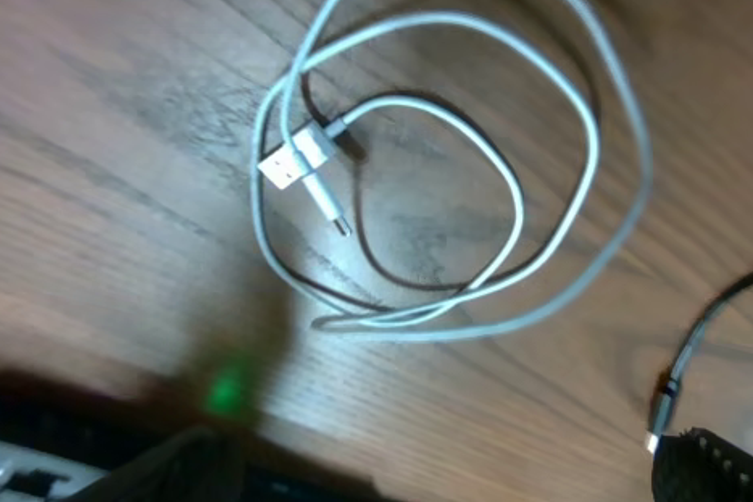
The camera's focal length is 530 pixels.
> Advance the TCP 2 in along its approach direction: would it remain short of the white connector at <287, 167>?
Yes
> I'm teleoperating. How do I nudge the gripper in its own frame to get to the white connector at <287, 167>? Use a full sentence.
The TCP reaches the white connector at <287, 167> after a tool-frame translation of 57 mm left, 24 mm up and 112 mm forward.
